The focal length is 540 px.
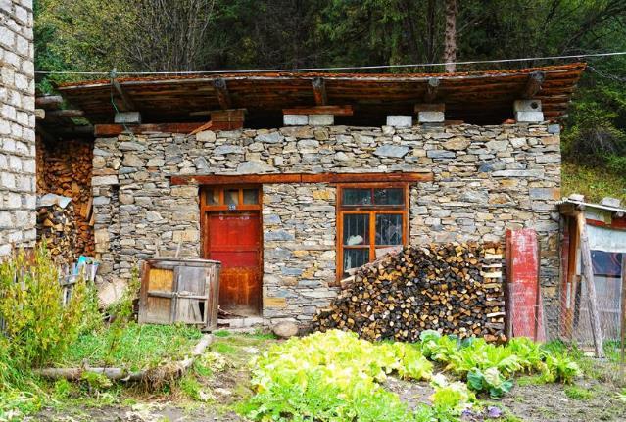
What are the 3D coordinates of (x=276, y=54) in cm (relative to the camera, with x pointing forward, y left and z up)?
(1628, 109, 472)

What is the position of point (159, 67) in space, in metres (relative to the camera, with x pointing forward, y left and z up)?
(14.57, 4.14, 3.88)

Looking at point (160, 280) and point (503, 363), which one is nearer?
point (503, 363)

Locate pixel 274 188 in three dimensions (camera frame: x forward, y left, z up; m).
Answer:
(8.98, 0.63, 0.37)

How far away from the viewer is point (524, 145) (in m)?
8.85

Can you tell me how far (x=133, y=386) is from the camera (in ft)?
16.8

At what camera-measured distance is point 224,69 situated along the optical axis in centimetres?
1617

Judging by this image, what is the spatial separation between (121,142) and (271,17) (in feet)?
28.5

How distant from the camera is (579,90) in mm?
14375

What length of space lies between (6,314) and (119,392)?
1.21 metres

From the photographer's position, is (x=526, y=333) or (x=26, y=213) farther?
(x=526, y=333)

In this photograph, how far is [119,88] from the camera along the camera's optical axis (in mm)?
8516

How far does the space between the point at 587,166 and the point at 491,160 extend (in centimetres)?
653

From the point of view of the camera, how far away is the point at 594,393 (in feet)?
19.8

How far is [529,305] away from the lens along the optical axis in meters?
8.31

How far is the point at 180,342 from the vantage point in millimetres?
6477

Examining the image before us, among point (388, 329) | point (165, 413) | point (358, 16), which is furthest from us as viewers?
point (358, 16)

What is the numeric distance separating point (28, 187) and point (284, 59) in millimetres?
11380

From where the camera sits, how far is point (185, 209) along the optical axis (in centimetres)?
909

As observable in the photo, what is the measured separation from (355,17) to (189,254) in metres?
8.17

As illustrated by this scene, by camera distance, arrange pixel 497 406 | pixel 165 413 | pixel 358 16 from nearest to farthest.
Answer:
1. pixel 165 413
2. pixel 497 406
3. pixel 358 16

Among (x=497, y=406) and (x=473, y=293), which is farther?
(x=473, y=293)

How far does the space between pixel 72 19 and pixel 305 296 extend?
10.8 m
